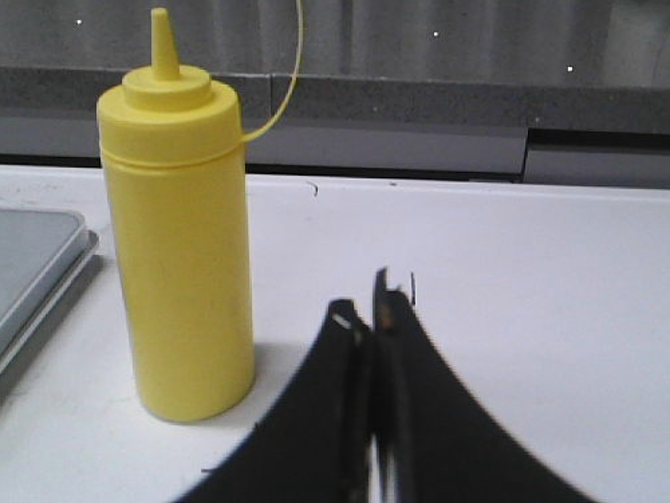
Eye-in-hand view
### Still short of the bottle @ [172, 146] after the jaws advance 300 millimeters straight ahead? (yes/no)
no

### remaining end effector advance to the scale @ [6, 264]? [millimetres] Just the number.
253

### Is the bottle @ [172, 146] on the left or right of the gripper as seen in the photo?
left

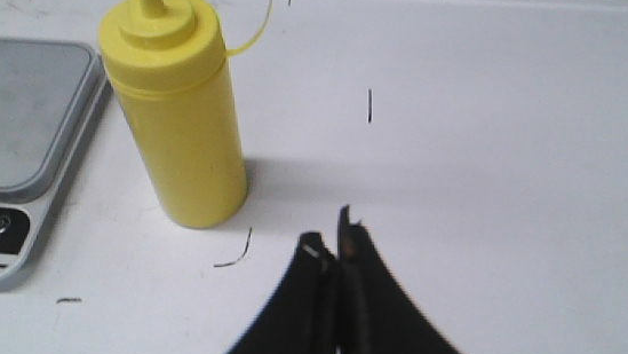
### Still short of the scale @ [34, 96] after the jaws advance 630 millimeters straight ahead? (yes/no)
no

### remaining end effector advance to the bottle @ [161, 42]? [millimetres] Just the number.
169

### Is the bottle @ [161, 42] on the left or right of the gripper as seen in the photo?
left

